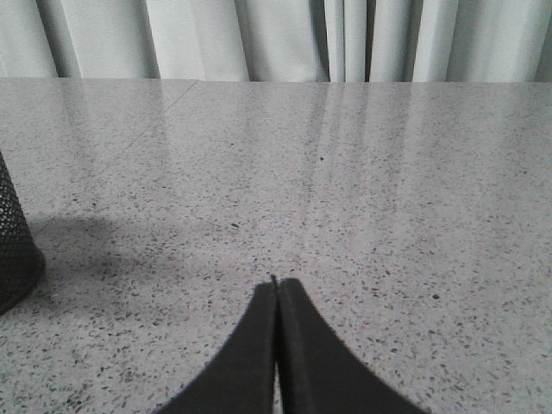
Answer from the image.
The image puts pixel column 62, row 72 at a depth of 25 inches.
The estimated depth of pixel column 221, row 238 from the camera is 10 inches.
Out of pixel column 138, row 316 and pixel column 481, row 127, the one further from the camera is pixel column 481, row 127.
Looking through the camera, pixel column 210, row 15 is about 22 inches away.
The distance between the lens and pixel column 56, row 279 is 9 inches.
